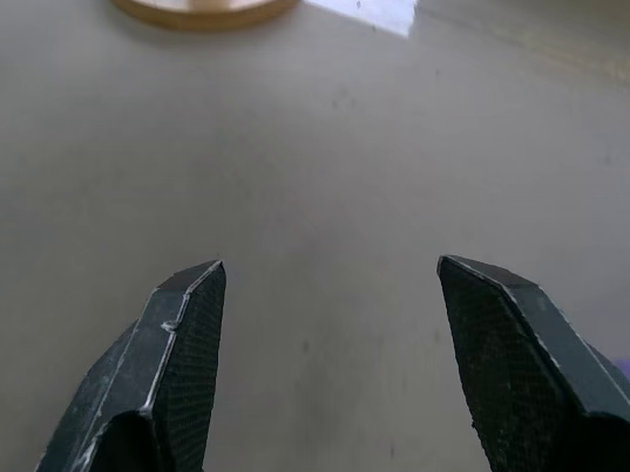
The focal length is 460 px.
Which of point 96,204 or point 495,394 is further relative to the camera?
point 96,204

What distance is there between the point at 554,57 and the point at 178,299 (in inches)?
11.78

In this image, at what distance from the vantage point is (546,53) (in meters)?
0.292

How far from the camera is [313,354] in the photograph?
155 millimetres

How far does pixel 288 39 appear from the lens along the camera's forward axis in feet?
0.889

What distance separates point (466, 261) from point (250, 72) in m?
0.193

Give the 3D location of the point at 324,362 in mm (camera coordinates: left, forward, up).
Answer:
(-3, 153, -42)

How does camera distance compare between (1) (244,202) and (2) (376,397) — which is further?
(1) (244,202)

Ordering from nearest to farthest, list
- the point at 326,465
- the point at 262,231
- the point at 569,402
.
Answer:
the point at 569,402, the point at 326,465, the point at 262,231

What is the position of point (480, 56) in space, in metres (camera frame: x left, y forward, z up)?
(-0.100, 0.283, 0.109)

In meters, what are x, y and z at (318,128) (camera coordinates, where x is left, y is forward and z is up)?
(-0.002, 0.231, 0.054)

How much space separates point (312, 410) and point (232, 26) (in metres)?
0.224

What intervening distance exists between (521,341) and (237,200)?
0.145 meters

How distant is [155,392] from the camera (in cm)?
6.0

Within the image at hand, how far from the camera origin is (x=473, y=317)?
0.088 metres

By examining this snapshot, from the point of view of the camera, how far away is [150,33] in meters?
0.263

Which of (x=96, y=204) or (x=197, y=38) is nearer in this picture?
(x=96, y=204)

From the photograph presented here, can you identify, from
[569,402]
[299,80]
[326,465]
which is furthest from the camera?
[299,80]

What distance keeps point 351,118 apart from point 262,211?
78mm

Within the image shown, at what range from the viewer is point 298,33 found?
276 millimetres

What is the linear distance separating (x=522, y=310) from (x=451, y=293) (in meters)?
0.028

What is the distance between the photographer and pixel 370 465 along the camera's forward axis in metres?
0.136

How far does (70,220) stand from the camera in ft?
0.608
